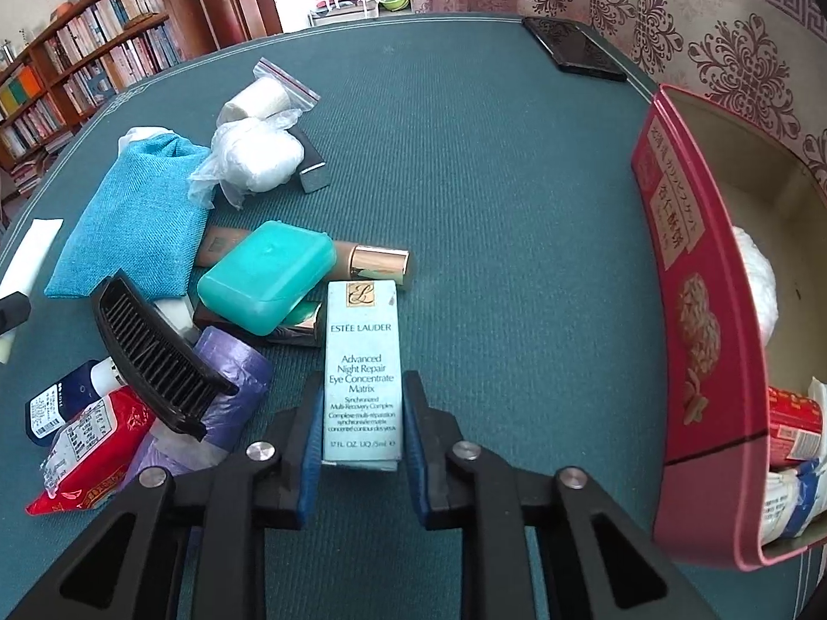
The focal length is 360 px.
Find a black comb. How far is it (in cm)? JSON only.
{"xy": [155, 360], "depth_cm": 11.0}
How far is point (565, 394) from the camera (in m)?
0.12
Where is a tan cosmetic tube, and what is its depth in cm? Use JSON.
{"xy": [356, 262], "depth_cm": 15.2}
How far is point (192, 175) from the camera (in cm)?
17.5
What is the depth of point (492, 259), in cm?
15.8
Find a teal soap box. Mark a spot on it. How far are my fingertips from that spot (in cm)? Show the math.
Where the fingertips would meet: at (364, 391), depth ≈ 12.9 cm
Teal soap box: at (268, 272), depth ≈ 13.1 cm
Ahead = object depth - fingertip depth = 13.1 - 12.9 = 0.2 cm
Right of the fingertips ≈ -3.6 cm
Down from the fingertips ≈ -4.4 cm
Total distance = sqrt(ahead^2 + right^2 + down^2) = sqrt(0.2^2 + (-3.6)^2 + (-4.4)^2) = 5.7 cm
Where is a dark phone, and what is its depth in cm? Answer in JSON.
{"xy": [574, 53], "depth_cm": 25.9}
